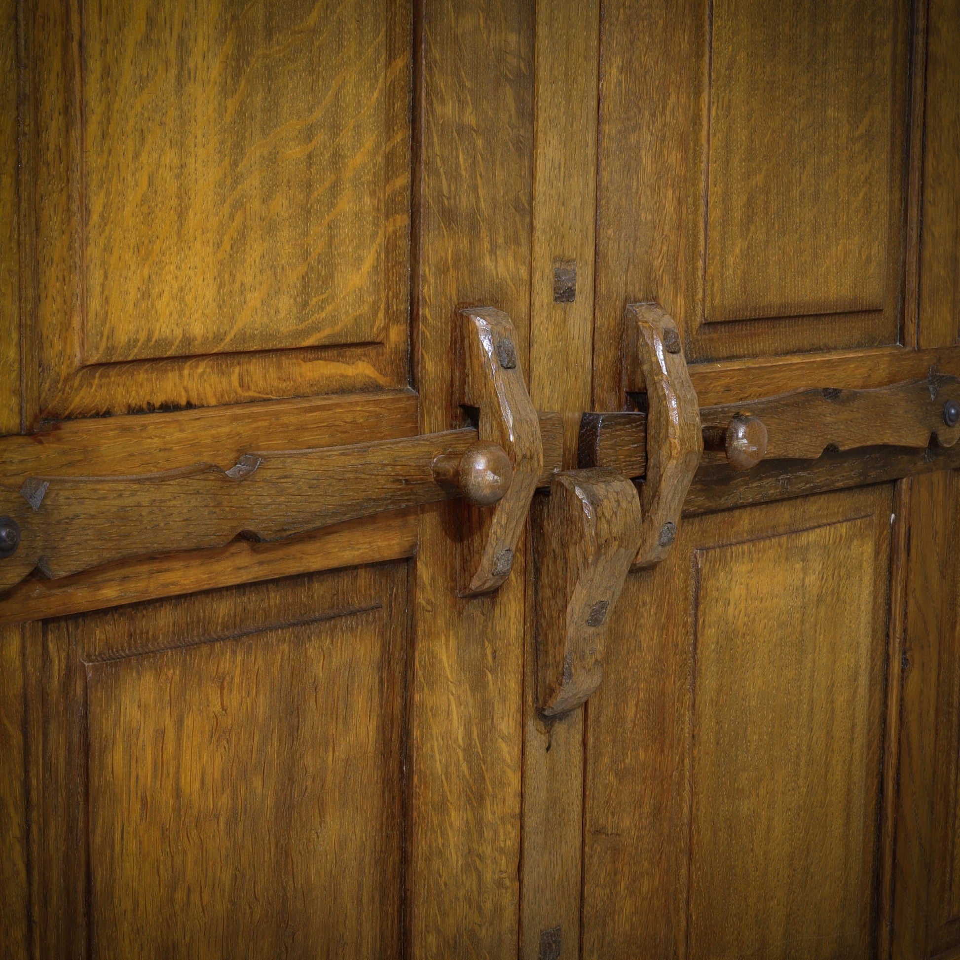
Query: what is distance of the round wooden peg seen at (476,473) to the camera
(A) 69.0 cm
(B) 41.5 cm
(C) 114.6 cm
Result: C
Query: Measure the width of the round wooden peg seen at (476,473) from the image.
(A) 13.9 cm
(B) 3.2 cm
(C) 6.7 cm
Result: B
